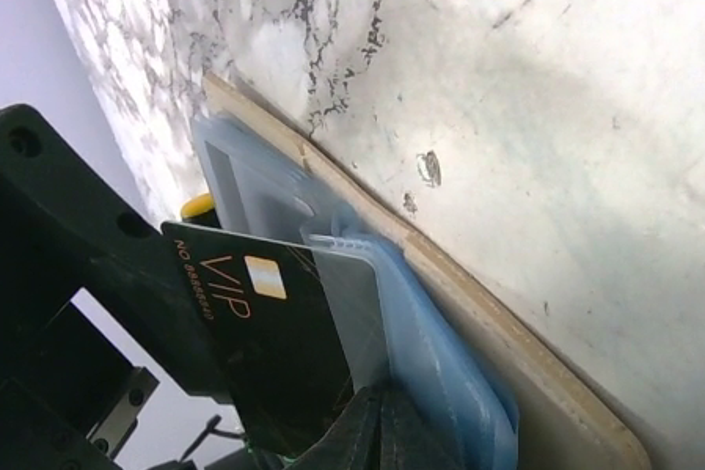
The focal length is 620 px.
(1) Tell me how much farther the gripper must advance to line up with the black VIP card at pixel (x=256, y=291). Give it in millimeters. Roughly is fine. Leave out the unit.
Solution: 16
